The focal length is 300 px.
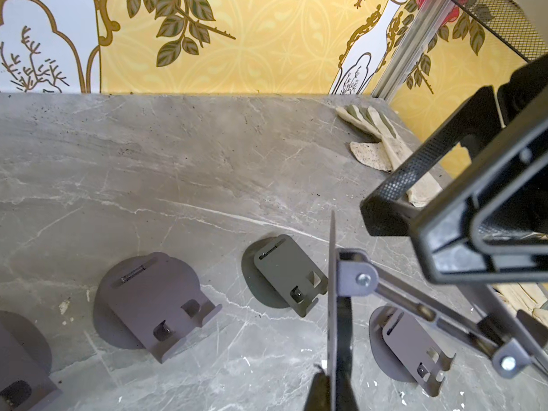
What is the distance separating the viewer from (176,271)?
293mm

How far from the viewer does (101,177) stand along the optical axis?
1.154ft

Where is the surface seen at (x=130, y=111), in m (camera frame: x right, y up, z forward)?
(-0.177, 0.111, 0.423)

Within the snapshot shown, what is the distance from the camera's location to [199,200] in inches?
14.64

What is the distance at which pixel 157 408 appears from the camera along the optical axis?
242mm

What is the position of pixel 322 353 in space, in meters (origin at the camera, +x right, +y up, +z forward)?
(0.051, -0.145, 0.300)

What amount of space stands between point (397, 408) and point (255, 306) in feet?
0.590

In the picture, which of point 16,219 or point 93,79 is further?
point 93,79

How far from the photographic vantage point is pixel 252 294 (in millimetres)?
319

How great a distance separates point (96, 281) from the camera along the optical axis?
0.288 meters

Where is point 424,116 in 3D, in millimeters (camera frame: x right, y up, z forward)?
(372, 207, 694)

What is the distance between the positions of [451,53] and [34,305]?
0.784m

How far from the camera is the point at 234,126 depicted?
18.61 inches

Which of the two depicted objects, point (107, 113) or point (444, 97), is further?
point (444, 97)

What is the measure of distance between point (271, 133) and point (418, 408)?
40.4 centimetres

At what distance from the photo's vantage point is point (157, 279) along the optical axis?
0.283 metres

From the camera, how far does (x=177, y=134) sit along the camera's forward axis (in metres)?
0.424

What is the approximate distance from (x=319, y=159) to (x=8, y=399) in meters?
0.415

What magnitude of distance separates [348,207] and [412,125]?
414 millimetres

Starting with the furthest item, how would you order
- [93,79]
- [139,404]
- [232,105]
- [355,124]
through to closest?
1. [355,124]
2. [232,105]
3. [93,79]
4. [139,404]

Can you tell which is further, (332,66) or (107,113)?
(332,66)

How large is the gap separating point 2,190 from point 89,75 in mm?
182

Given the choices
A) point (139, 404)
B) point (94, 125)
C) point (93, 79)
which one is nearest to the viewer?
point (139, 404)
